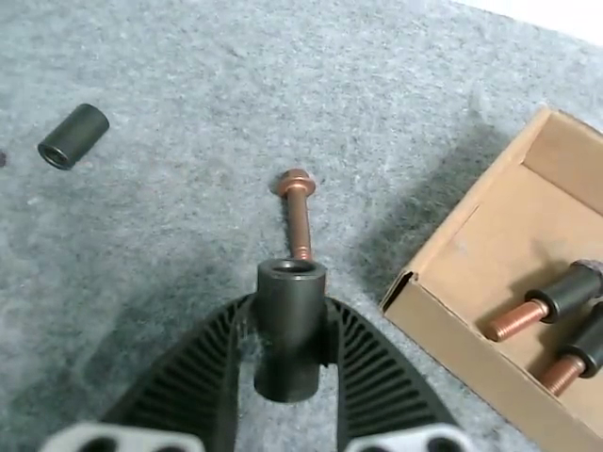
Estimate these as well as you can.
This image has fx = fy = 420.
At its longest, the loose sleeve @ column 73, row 136 measures roughly 3.7 centimeters.
Between the loose sleeve @ column 73, row 136 and the black sleeve @ column 290, row 286, the one that lies farther from the camera is the loose sleeve.
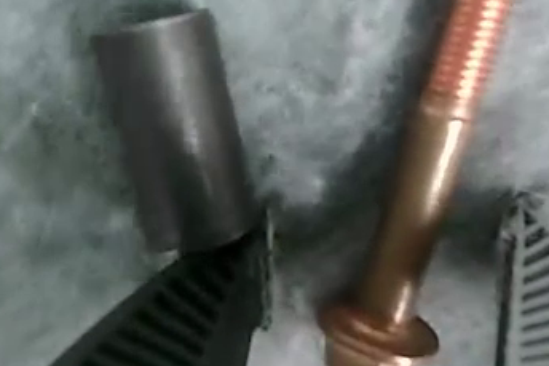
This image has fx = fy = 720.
At its longest, the loose black sleeve measures roughly 3.5 centimeters.
